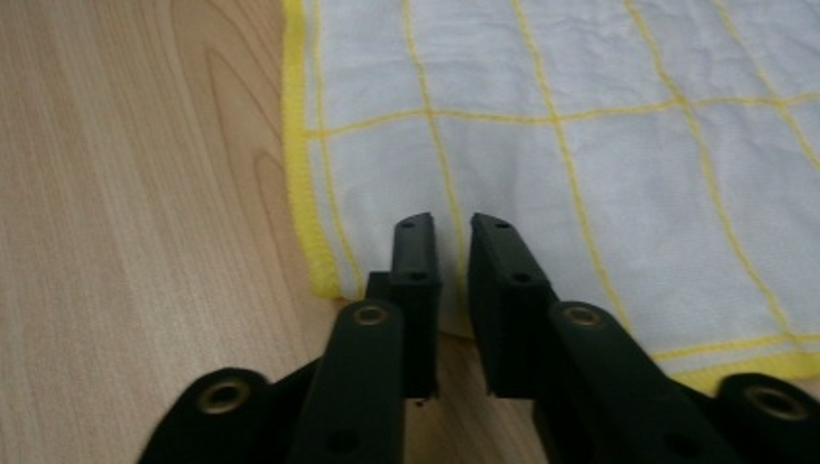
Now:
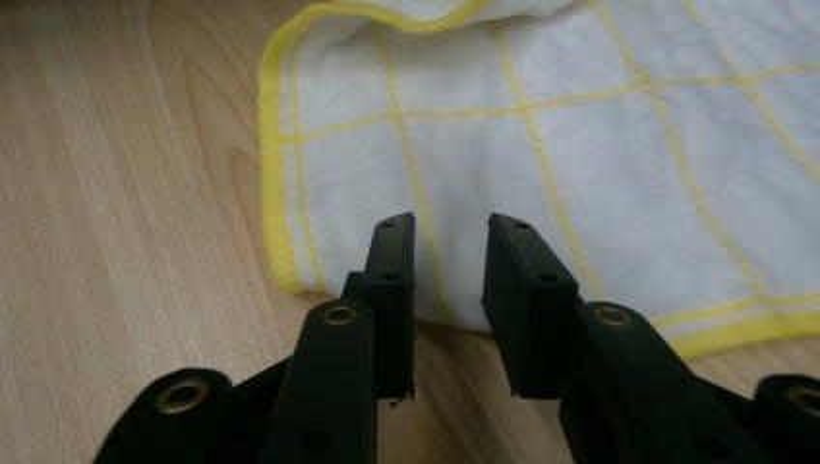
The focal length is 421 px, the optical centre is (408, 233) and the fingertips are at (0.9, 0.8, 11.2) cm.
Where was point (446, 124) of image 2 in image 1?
[478, 126]
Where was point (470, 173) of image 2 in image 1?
[502, 182]
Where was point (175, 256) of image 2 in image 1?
[195, 260]
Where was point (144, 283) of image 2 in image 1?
[163, 287]
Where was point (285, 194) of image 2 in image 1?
[313, 195]
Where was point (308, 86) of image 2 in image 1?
[335, 80]
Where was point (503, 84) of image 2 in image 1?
[534, 92]
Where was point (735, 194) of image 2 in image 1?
[766, 223]
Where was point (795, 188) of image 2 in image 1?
out of view
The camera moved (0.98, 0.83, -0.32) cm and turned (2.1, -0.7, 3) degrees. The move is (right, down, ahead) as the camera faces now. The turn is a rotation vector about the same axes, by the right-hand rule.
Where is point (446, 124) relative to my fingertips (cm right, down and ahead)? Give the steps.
Match in image 1: (478, 126)
Lens distortion: small
Corrected for the turn = (478, 126) rotated by (-2.1, 0.7, -3) degrees = (477, 138)
Shift in x = 477 - 446 = 31 px
Pixels from centre = 477 - 408 = 69 px
Depth = (focal length * move right - pixels from centre * move ahead) / shift = (421 * 0.98 - 69 * (-0.32)) / 31 = (412.58 - (-22.08)) / 31 = 434.66 / 31 = 14.0 cm
Right of the camera = (x - centre x) * depth / focal length = (446 - 408) * 14.0 / 421 = 1.3 cm
Down from the camera = (y - centre y) * depth / focal length = (124 - 233) * 14.0 / 421 = -3.6 cm
Offset = (right, down, depth) - fingertips = (1.3, -3.6, 14.0) - (0.9, 0.8, 11.2) = (0.4, -4.4, 2.8) cm
Between the fingers? no
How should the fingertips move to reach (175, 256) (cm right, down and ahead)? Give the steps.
Match in image 1: (195, 260)
Lens distortion: small
Corrected for the turn = (195, 260) rotated by (-2.1, 0.7, -3) degrees = (203, 286)
Shift in y = 286 - 256 = 30 px
Pixels from centre = 286 - 233 = 53 px
Depth = (focal length * move down - pixels from centre * move ahead) / shift = (421 * 0.83 - 53 * (-0.32)) / 30 = (349.43 - (-16.96)) / 30 = 366.39 / 30 = 12.2 cm
Right of the camera = (x - centre x) * depth / focal length = (175 - 408) * 12.2 / 421 = -6.8 cm
Down from the camera = (y - centre y) * depth / focal length = (256 - 233) * 12.2 / 421 = 0.7 cm
Offset = (right, down, depth) - fingertips = (-6.8, 0.7, 12.2) - (0.9, 0.8, 11.2) = (-7.7, -0.1, 1.0) cm
Between the fingers? no
